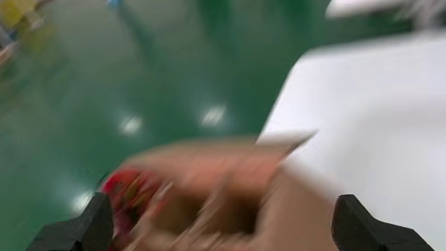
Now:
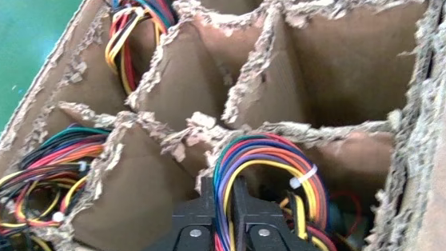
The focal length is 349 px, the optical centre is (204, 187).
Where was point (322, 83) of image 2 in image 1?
out of view
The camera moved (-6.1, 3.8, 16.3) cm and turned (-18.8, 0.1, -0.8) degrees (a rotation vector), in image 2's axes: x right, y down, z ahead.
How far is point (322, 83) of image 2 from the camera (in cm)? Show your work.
Match in image 1: out of view, so can't triangulate
Estimated depth ≈ 25.4 cm
